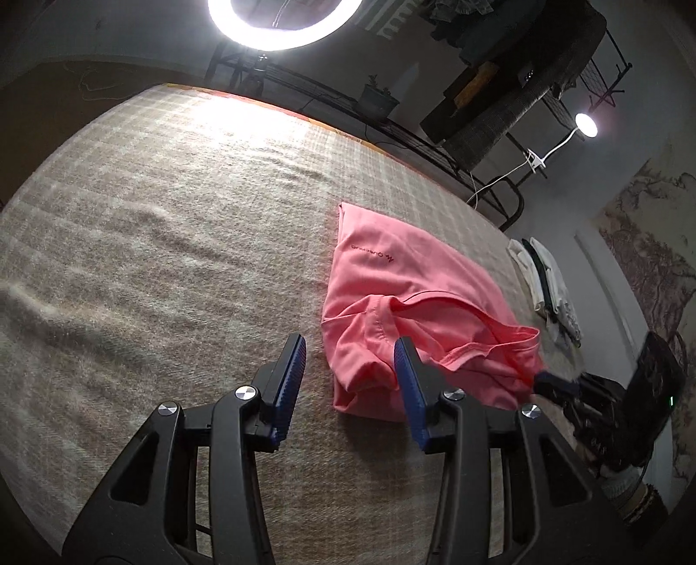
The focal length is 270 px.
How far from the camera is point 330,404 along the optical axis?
6.25 inches

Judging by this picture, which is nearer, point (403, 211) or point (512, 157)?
point (403, 211)

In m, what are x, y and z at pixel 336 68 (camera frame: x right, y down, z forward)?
(-0.057, -0.992, 0.996)

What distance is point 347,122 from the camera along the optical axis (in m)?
1.143

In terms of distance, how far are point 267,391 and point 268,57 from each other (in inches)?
19.66

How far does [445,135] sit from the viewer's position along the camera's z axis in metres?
0.895

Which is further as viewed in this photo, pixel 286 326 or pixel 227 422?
pixel 286 326

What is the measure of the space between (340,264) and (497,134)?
33.49 inches

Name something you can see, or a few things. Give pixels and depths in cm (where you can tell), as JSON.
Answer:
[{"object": "pink shirt", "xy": [404, 299]}, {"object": "checked blanket", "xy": [173, 208], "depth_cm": 18.1}]

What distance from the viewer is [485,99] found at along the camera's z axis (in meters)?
0.709

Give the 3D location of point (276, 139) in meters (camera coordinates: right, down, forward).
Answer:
(-0.094, -0.178, 0.308)

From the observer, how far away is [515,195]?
1.160 metres

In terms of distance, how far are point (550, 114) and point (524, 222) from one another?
2.358 ft

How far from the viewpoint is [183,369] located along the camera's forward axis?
12.7 centimetres

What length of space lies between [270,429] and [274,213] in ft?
0.650

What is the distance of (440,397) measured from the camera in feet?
0.250

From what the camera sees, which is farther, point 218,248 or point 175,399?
point 218,248

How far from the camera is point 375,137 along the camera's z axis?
1.206 metres
